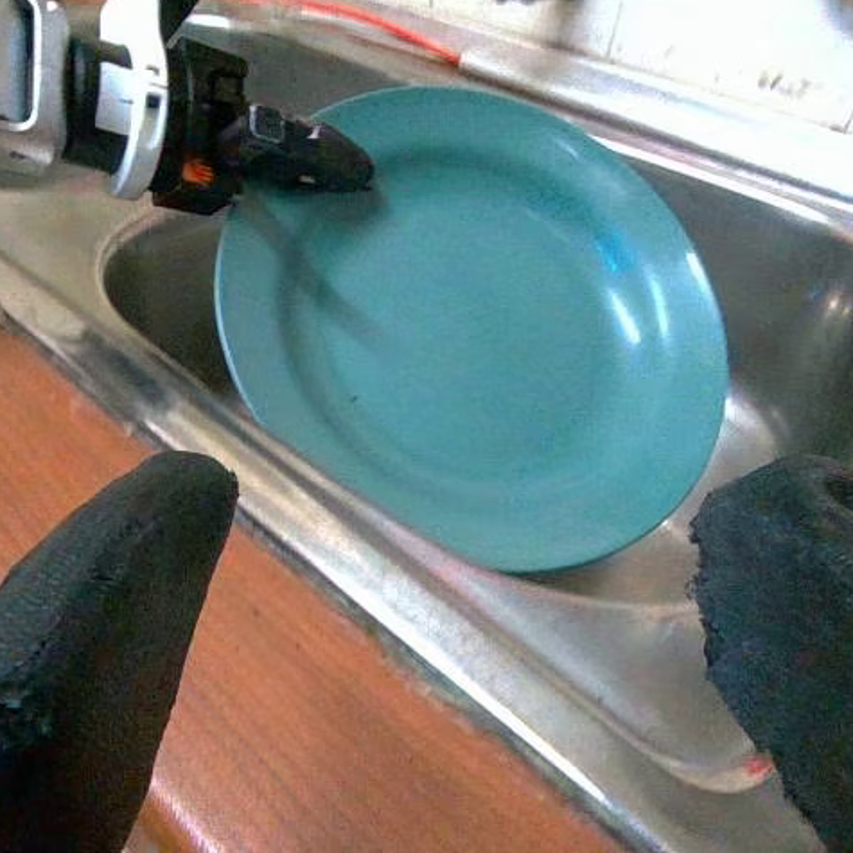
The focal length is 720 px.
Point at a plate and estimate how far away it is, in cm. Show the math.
Location: (480, 336)
Opposite edges: (304, 192), (695, 479)
Apparent size = √((695 − 304)² + (479 − 192)²) = 485 px
True size ≈ 20.1 cm
Depth = focal length × true size / apparent size = 720 × 20.1 / 485 = 29.8 cm
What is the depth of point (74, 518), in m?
0.078
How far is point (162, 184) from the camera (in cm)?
27.9
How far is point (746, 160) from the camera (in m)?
0.480
